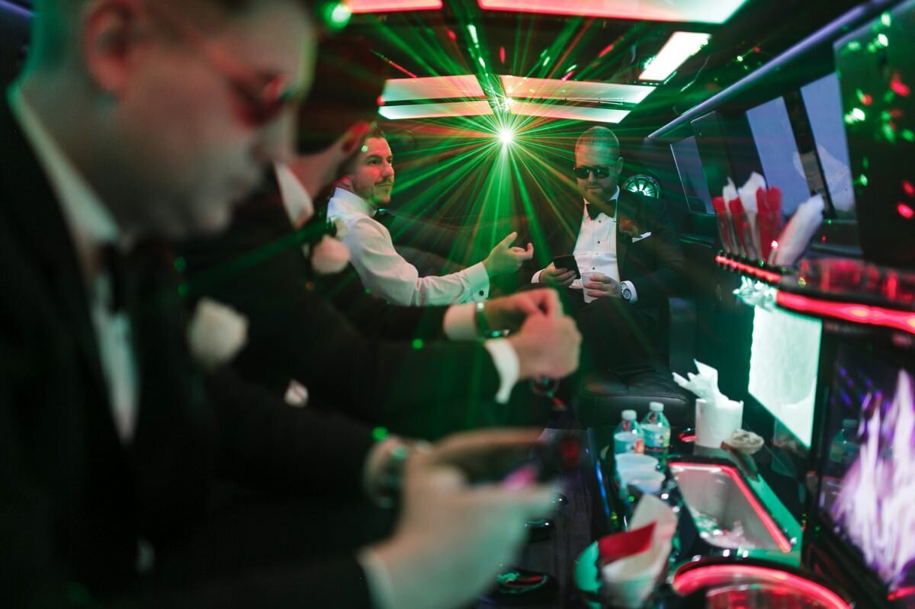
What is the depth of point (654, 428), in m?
2.184
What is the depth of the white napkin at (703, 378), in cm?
235.0
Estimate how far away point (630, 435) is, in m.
2.227
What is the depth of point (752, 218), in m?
1.910
